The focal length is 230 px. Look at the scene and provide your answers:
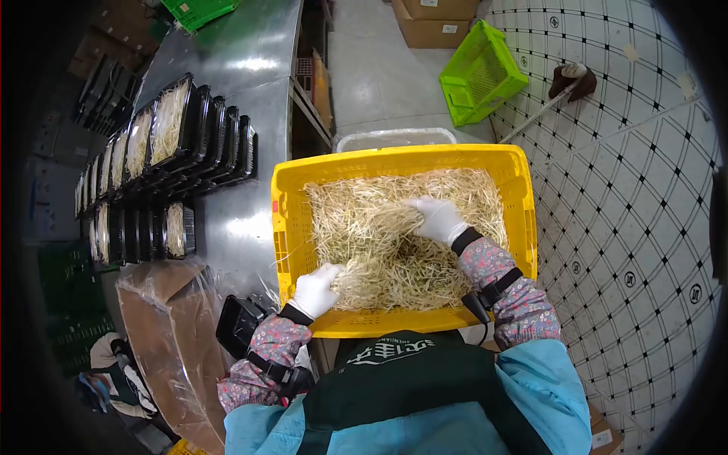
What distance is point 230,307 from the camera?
0.598 m

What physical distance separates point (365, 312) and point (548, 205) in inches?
39.19

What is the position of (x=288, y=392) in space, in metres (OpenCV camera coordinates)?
(-0.156, 0.308, 0.326)

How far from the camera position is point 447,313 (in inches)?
20.11

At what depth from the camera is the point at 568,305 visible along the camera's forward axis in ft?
2.604

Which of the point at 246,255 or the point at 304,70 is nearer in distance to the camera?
the point at 246,255

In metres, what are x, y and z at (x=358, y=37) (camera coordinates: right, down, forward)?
(-0.110, -1.462, 1.387)

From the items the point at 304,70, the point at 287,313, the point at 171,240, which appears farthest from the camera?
the point at 304,70

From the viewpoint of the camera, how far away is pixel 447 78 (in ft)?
4.336

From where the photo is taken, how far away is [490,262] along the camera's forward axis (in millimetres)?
362

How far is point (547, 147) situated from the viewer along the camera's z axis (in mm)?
817

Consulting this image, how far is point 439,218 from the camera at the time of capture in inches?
17.58

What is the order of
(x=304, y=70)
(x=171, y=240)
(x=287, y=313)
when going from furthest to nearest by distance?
1. (x=304, y=70)
2. (x=171, y=240)
3. (x=287, y=313)

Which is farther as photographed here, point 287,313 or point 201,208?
point 201,208

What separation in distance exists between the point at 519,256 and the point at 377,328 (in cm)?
36.9

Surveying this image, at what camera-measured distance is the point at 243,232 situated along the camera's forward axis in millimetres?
570

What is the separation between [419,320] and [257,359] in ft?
1.175

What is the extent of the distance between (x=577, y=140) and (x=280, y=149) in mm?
1052

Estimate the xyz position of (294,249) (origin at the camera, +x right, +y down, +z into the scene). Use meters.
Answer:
(-0.175, 0.054, 0.498)

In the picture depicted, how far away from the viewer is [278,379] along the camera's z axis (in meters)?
0.327

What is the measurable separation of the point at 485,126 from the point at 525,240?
3.816ft

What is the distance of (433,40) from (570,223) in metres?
1.430

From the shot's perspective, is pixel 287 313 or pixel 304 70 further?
pixel 304 70
